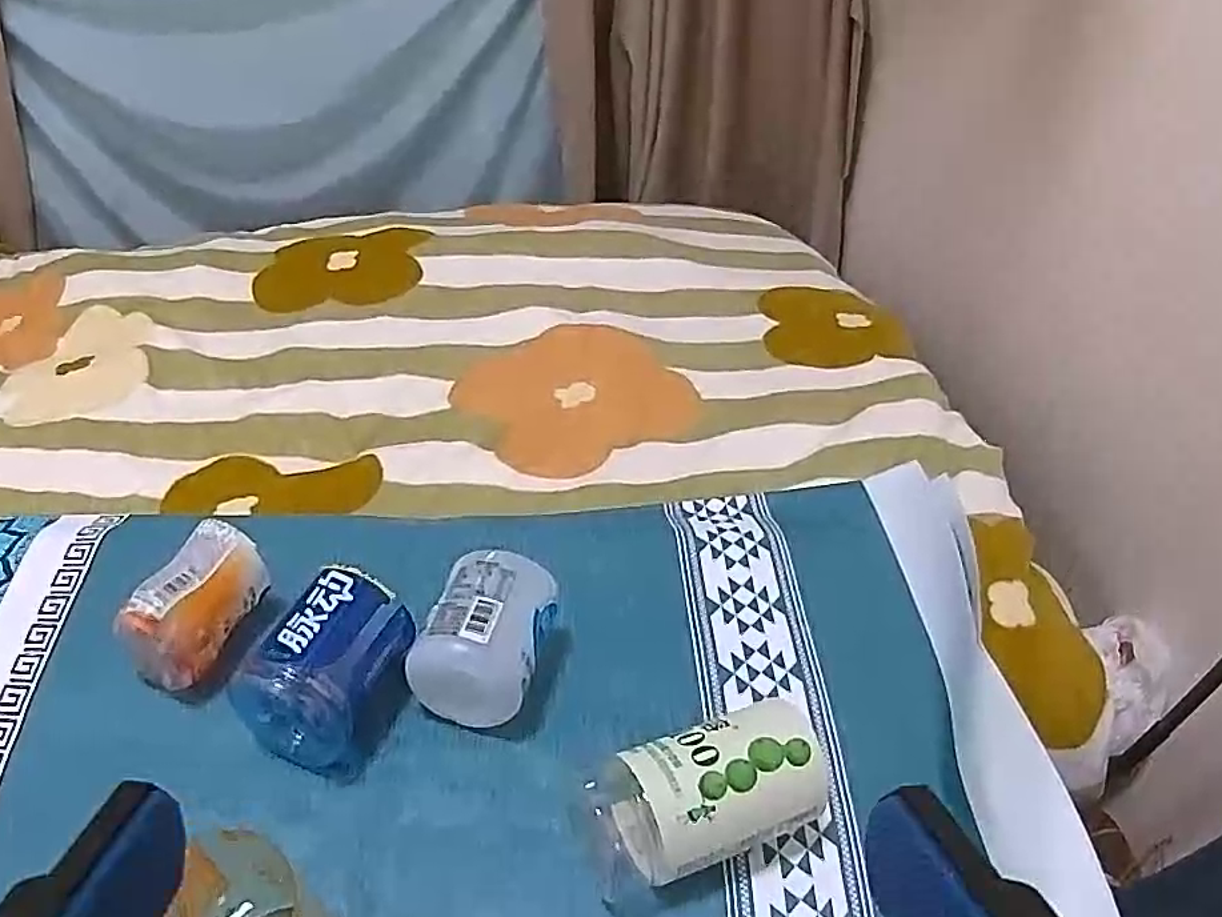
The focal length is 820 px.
(1) If the orange cup at [191, 603] tows the grey-white cup at [484, 636] behind it, which way is the pair heading in the image, left or right?
Options: left | right
Solution: left
(2) After a horizontal flip (left swapped with right), which half of the image would the orange cup at [191, 603] be in, left or right?
Options: right | left
Solution: right
